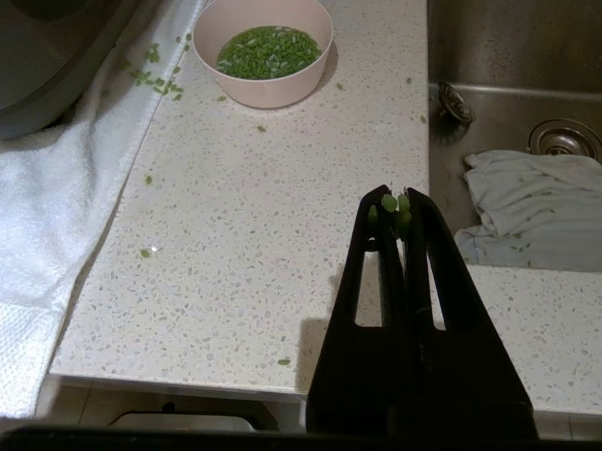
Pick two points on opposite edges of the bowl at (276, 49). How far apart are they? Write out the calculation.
Actual size ≈ 12.3 cm
Edges: (196, 24), (324, 64)
Apparent size = √((324 − 196)² + (64 − 24)²) = 134 px
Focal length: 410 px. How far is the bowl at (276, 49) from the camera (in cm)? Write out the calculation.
Distance from the camera = focal length × actual size / apparent size = 410 × 12.3 / 134 = 37.6 cm
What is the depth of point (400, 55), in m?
0.404
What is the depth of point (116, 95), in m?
0.389
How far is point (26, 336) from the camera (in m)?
0.298
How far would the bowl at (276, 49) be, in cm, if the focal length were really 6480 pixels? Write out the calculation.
Distance from the camera = focal length × actual size / apparent size = 6480 × 12.3 / 134 = 594.8 cm
